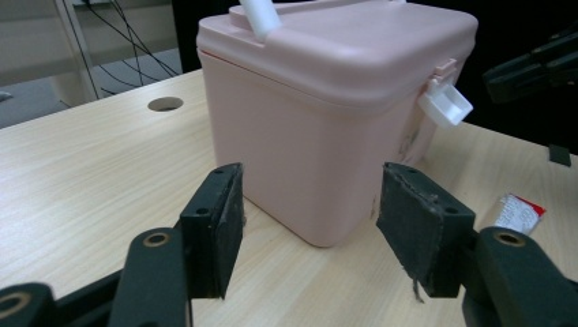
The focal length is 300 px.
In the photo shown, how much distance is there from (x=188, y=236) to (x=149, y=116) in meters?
0.377

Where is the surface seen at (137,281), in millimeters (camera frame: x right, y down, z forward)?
(-28, 22, 55)

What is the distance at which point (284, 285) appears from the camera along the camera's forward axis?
0.209m

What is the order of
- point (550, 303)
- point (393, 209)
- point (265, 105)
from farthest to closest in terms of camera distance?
point (265, 105) > point (393, 209) > point (550, 303)

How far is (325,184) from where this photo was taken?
195 mm

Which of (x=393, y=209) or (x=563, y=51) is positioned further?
(x=563, y=51)

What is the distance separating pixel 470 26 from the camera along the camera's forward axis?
0.239 m

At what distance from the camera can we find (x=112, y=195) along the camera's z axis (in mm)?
274

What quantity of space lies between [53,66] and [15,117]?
523 millimetres

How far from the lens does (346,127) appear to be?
16.2 cm

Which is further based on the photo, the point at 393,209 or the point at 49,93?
the point at 49,93

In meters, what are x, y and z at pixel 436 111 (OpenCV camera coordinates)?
(0.104, -0.037, 0.207)

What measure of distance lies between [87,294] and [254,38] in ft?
0.535

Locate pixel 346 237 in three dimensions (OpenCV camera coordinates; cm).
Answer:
(4.9, 6.2, 24.7)

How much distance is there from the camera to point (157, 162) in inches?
12.54

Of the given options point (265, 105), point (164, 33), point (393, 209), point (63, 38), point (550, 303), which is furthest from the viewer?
point (164, 33)

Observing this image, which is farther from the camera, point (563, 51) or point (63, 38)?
point (63, 38)

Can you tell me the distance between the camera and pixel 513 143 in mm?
392

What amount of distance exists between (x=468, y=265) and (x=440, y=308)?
165mm

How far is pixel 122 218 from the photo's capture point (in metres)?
0.253

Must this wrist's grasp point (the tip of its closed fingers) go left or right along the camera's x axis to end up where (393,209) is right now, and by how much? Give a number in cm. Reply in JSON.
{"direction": "right", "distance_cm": 2.3}

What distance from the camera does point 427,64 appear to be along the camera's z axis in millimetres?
193

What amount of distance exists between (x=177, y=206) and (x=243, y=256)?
0.084m

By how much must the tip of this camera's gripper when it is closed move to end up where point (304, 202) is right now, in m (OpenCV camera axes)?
(0.002, 0.021, 0.102)

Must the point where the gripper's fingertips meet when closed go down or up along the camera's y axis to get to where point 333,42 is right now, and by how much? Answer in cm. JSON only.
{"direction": "up", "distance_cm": 7.2}

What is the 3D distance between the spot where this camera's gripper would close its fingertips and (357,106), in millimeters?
60

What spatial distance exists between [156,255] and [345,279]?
0.594ft
